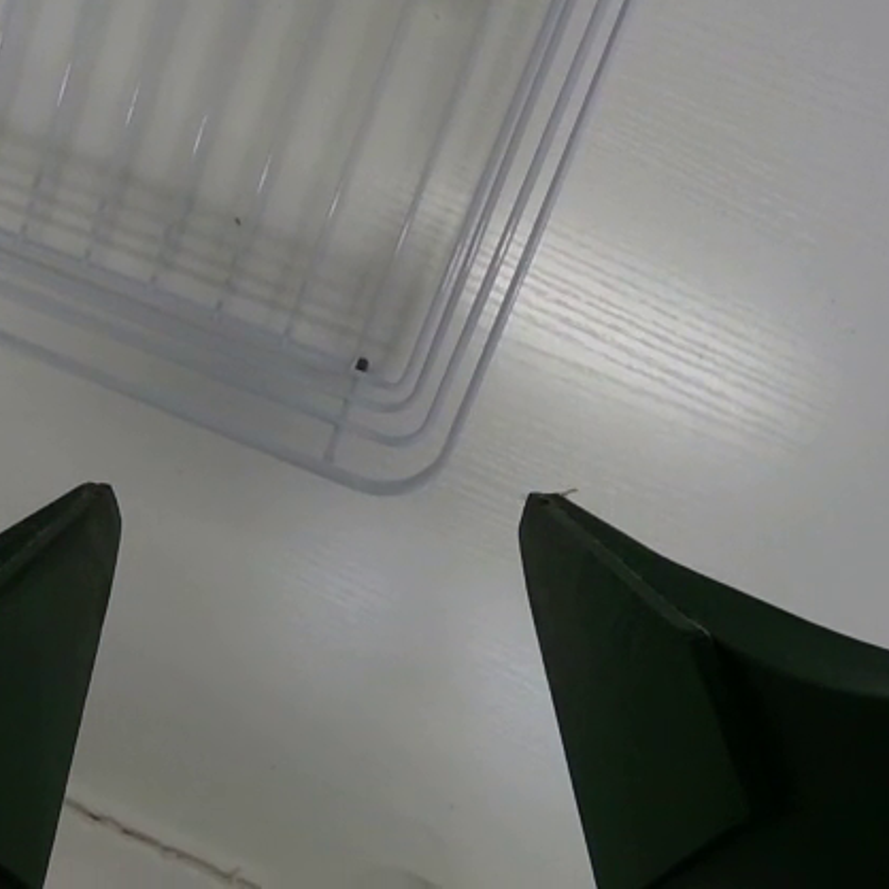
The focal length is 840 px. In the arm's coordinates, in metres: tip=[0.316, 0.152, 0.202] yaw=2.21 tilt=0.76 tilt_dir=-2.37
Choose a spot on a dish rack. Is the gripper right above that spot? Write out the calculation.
Dish rack: at (211, 135)
Where the gripper would land: (375, 387)
Error right in the picture ~ -0.069 m
Error up in the picture ~ 0.108 m
Picture right, in the arm's axes = (cos(yaw), sin(yaw)) = (cos(2.21), sin(2.21)) = (-0.597, 0.803)
Picture up, in the arm's axes = (-sin(yaw), cos(yaw)) = (-0.803, -0.597)
Move = error right * picture right + error up * picture up = -0.069 * (-0.597, 0.803) + 0.108 * (-0.803, -0.597) = (-0.046, -0.120) m
Target = tip + move = (0.316, 0.152) + (-0.046, -0.120) = (0.270, 0.032) m
Distance to move = sqrt((-0.046)**2 + (-0.120)**2) = 0.129 m
Lined up (within 0.02 m)? 0.129 >= 0.02, so no
